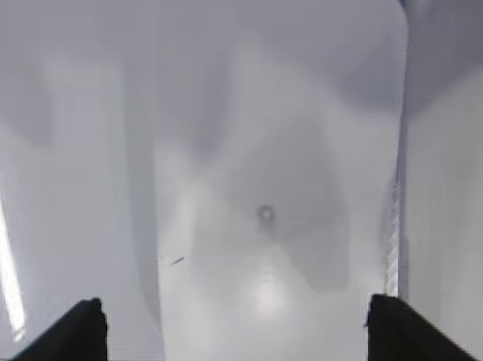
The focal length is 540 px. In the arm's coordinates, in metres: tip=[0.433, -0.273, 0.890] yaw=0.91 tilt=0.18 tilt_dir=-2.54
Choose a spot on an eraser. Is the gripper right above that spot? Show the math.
Eraser: pixel (275, 194)
Spot straight below the gripper: (248, 278)
Offset right in the image ≈ 0.007 m
Offset up in the image ≈ 0.024 m
Image right, in the arm's axes = (cos(yaw), sin(yaw)) = (cos(0.91), sin(0.91)) = (0.614, 0.790)
Image up, in the arm's axes = (-sin(yaw), cos(yaw)) = (-0.790, 0.614)
Move = offset right * image right + offset up * image up = 0.007 * (0.614, 0.790) + 0.024 * (-0.790, 0.614) = (-0.015, 0.020) m
Target = tip + move = (0.433, -0.273) + (-0.015, 0.020) = (0.418, -0.253) m
Distance to move = sqrt((-0.015)^2 + 0.020^2) = 0.025 m
Lined up (within 0.02 m)? 0.025 >= 0.02, so no
